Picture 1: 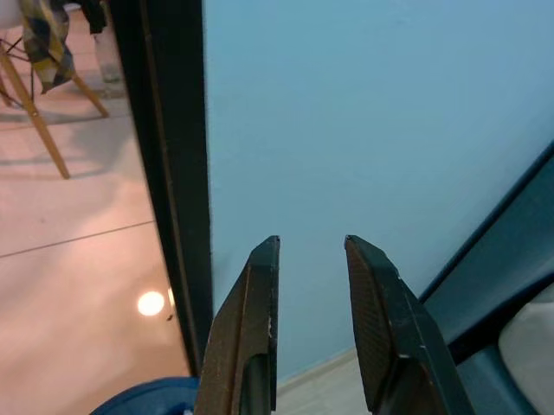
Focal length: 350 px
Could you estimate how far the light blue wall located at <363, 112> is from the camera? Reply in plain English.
Its depth is about 25.6 centimeters.
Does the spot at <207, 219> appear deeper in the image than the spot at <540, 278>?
No.
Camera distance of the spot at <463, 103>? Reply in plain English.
That's 29.8 centimeters.
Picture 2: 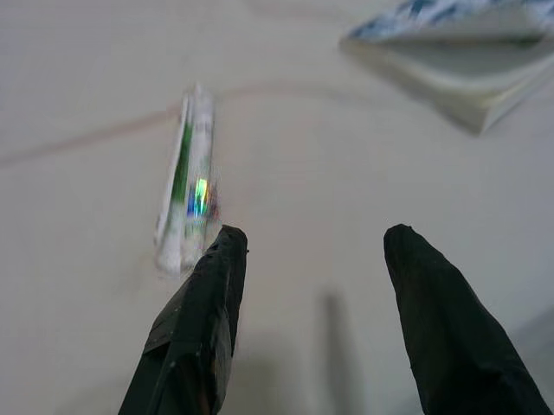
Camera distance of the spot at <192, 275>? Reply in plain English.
That's 7.9 centimeters.
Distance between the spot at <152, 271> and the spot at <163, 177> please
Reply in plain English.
It's about 6.7 centimeters.
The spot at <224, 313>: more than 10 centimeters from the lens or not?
No.
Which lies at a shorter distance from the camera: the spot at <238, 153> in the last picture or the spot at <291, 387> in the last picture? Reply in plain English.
The nearer one is the spot at <291, 387> in the last picture.
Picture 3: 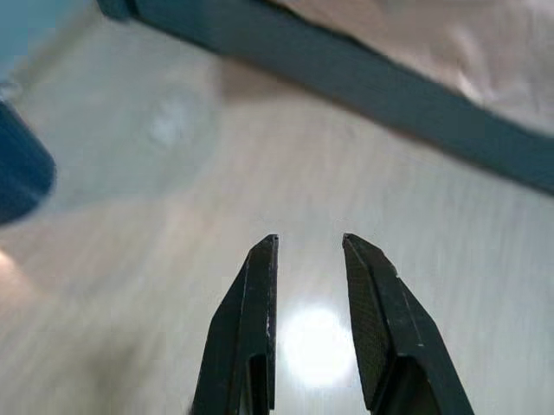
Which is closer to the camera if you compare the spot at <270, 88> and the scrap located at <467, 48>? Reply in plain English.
It's the scrap located at <467, 48>.
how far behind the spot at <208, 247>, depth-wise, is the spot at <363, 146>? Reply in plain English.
Depth difference is 13.5 centimeters.
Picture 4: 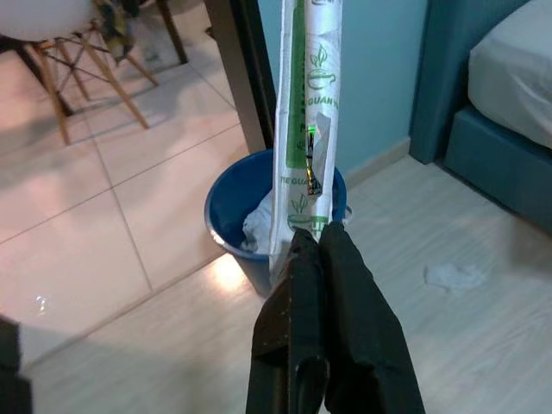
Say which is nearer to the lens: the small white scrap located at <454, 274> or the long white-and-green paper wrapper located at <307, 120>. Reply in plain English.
The long white-and-green paper wrapper is nearer.
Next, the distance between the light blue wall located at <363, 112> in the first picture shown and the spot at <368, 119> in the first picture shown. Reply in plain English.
About 0.9 centimeters, straight-line.
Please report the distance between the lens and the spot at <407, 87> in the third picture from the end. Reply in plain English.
27.1 centimeters, roughly.
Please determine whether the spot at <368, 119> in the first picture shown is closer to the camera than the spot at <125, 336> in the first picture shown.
Yes.
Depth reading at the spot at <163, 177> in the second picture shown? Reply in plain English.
It's roughly 23.4 centimeters from the lens.
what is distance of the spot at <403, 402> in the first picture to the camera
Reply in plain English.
Estimated at 7.0 centimeters.
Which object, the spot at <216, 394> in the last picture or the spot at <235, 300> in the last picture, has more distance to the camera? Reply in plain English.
It would be the spot at <235, 300> in the last picture.
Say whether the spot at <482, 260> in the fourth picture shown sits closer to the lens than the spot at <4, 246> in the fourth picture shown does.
Yes.
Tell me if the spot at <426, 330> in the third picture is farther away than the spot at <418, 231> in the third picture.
No.
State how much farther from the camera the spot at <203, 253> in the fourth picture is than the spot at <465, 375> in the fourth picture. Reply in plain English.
by 32.3 centimeters
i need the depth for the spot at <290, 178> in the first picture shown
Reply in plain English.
About 27.4 centimeters.
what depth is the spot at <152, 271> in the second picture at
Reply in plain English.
I'd say 19.8 centimeters.
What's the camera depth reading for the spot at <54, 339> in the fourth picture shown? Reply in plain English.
The spot at <54, 339> in the fourth picture shown sits about 89.4 centimeters away.
